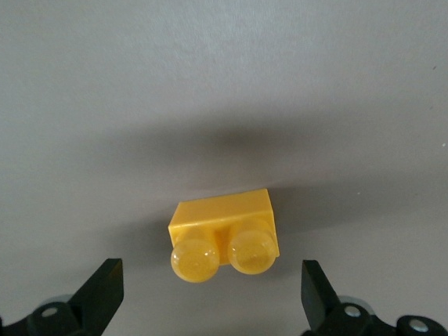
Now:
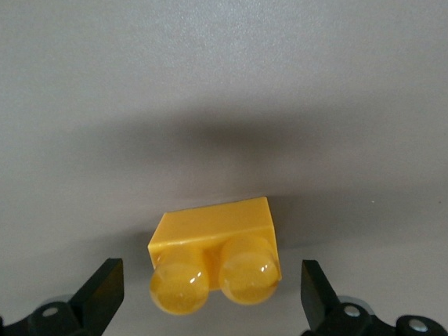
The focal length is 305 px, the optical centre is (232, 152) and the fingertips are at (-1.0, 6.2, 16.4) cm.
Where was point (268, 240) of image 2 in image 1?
[268, 223]
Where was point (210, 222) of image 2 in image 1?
[219, 209]
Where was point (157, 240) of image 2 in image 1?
[176, 223]
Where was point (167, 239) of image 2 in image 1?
[184, 221]
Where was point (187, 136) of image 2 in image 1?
[200, 137]
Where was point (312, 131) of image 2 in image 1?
[306, 132]
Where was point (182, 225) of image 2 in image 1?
[196, 211]
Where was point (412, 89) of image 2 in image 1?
[390, 97]
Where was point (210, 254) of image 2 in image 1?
[220, 235]
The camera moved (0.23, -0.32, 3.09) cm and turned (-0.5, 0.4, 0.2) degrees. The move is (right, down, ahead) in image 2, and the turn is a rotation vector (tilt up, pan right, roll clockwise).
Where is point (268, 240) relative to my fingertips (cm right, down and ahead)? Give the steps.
In image 1: (268, 223)
Lens distortion: small
Corrected for the turn = (268, 223) rotated by (0.5, -0.4, -0.2) degrees = (266, 220)
Disparity in y = 220 - 240 = -20 px
Pixels from centre = 220 - 152 = 68 px
Depth = (focal length * move down - pixels from centre * move ahead) / disparity = (305 * (-0.32) - 68 * 3.09) / (-20) = (-97.6 - 210.12) / (-20) = -307.72 / (-20) = 15.4 cm
Right of the camera = (x - centre x) * depth / focal length = (268 - 232) * 15.4 / 305 = 1.8 cm
Down from the camera = (y - centre y) * depth / focal length = (240 - 152) * 15.4 / 305 = 4.4 cm
Offset = (right, down, depth) - fingertips = (1.8, 4.4, 15.4) - (-1.0, 6.2, 16.4) = (2.8, -1.8, -1.0) cm
Between the fingers? maybe
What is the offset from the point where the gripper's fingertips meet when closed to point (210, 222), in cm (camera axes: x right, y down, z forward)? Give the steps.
In image 1: (219, 209)
Lens distortion: small
Corrected for the turn = (219, 209) rotated by (0.5, -0.4, -0.2) degrees = (217, 206)
Disparity in y = 206 - 222 = -16 px
Pixels from centre = 206 - 152 = 54 px
Depth = (focal length * move down - pixels from centre * move ahead) / disparity = (305 * (-0.32) - 54 * 3.09) / (-16) = (-97.6 - 166.86) / (-16) = -264.46 / (-16) = 16.5 cm
Right of the camera = (x - centre x) * depth / focal length = (210 - 232) * 16.5 / 305 = -1.2 cm
Down from the camera = (y - centre y) * depth / focal length = (222 - 152) * 16.5 / 305 = 3.8 cm
Offset = (right, down, depth) - fingertips = (-1.2, 3.8, 16.5) - (-1.0, 6.2, 16.4) = (-0.2, -2.4, 0.1) cm
Between the fingers? no
